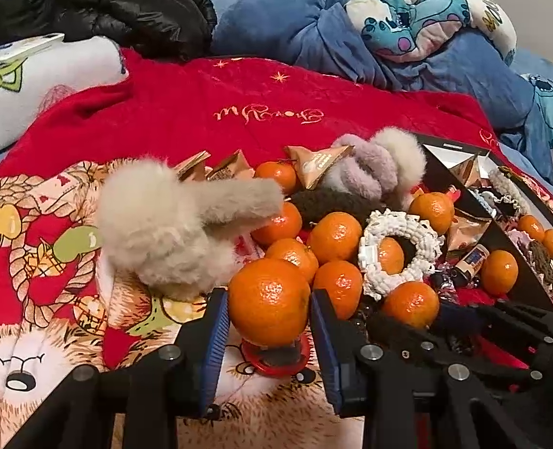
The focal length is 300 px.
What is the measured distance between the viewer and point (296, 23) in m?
0.60

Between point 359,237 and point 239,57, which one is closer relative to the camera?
point 359,237

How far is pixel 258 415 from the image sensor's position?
0.12 metres

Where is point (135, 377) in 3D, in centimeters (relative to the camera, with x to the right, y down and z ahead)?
(-3.6, 4.0, 6.3)

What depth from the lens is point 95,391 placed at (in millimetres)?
57

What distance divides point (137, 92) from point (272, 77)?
265mm

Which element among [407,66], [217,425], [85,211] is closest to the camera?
[217,425]

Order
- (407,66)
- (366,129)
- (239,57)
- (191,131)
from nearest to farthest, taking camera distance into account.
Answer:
(191,131) → (366,129) → (239,57) → (407,66)

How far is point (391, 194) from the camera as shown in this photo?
0.745ft

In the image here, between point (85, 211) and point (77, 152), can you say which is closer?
point (85, 211)

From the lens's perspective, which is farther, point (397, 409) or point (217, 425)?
point (217, 425)

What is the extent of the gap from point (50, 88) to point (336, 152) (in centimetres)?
34.7

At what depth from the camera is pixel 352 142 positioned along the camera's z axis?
10.11 inches

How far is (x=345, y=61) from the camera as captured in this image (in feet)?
2.06

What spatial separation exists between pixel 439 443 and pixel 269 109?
17.55 inches

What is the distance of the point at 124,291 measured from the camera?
6.01 inches

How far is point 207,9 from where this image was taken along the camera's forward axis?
789mm

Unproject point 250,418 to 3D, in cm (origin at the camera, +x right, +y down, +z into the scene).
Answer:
(-1.2, 9.5, 12.2)

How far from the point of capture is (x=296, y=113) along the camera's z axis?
0.44m

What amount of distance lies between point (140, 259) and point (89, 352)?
0.198 ft

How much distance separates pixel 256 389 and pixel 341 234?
0.11 m

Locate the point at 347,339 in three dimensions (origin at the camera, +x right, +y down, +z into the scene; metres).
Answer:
(0.022, 0.035, 0.084)

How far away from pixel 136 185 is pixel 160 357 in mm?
87
